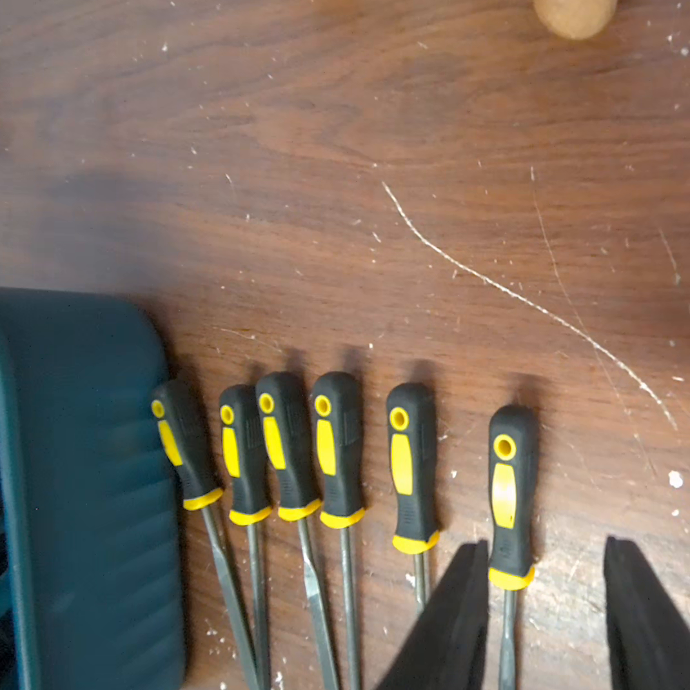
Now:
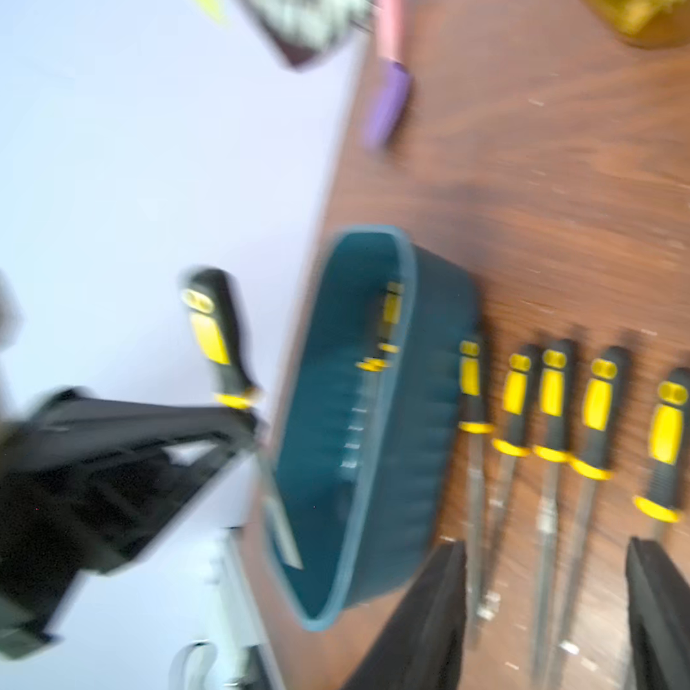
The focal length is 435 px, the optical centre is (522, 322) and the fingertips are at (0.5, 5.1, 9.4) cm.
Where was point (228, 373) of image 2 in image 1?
out of view
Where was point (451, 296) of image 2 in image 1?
[99, 350]
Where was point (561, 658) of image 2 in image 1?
out of view
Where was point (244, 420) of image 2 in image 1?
out of view
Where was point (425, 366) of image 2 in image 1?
[88, 454]
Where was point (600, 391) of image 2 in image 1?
[324, 431]
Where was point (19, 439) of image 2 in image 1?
out of view
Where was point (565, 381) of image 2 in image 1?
[283, 427]
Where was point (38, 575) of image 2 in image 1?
out of view
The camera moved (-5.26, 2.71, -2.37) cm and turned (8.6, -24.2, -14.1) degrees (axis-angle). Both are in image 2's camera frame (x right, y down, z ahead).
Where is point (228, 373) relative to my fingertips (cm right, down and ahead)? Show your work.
Same point in image 1: out of view, so can't triangulate
Depth by eye ≈ 20.0 cm
Right of the camera ≈ -13.6 cm
Down from the camera ≈ 2.2 cm
From the fingertips = (right, down, depth) - fingertips = (-13.6, 2.2, 20.0) - (0.5, 5.1, 9.4) = (-14.1, -2.9, 10.6) cm
Between the fingers? no
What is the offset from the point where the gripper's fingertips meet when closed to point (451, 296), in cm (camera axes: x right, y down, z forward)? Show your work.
Same point in image 1: (99, 350)
Lens distortion: small
Without the rotation = (99, 350) rotated by (-8.6, 24.2, 14.1) degrees = (359, 341)
Shift in x = 359 - 451 = -92 px
Pixels from centre = 359 - 522 = -163 px
Depth = (focal length × move right - pixels from centre × move ahead) / shift = (435 × (-5.26) - (-163) × (-2.37)) / (-92) = (-2288.1 - 386.31) / (-92) = -2674.41 / (-92) = 29.1 cm
Right of the camera = (x - centre x) × depth / focal length = (451 - 522) × 29.1 / 435 = -4.7 cm
Down from the camera = (y - centre y) × depth / focal length = (296 - 322) × 29.1 / 435 = -1.7 cm
From the fingertips = (right, down, depth) - fingertips = (-4.7, -1.7, 29.1) - (0.5, 5.1, 9.4) = (-5.2, -6.8, 19.7) cm
Between the fingers? no
